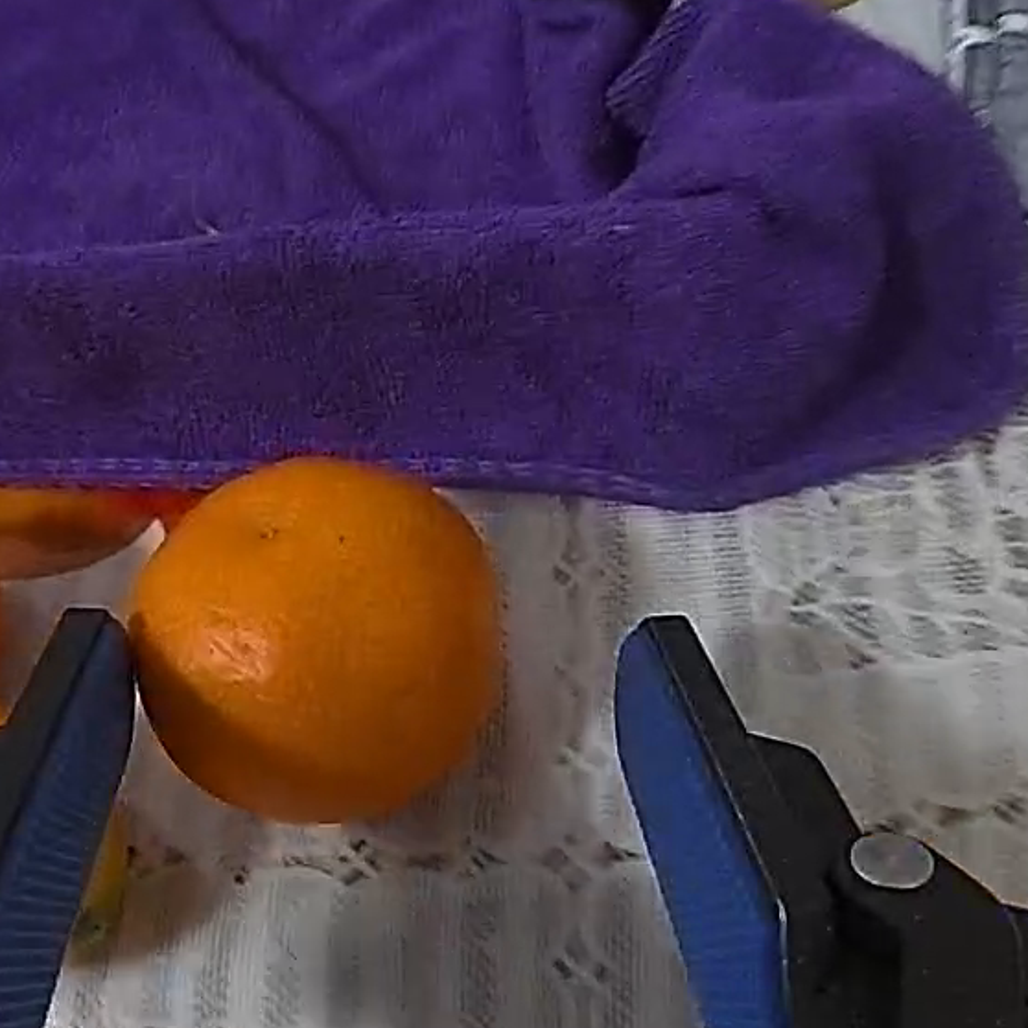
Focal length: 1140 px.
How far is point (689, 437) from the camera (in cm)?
14.4
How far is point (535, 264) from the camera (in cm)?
13.6
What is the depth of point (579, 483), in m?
0.152
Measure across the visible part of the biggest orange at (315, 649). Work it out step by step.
Actual size ~ 4.0 cm
Opposite edges: (315, 459), (315, 824)
Apparent size = 824 - 459 = 365 px
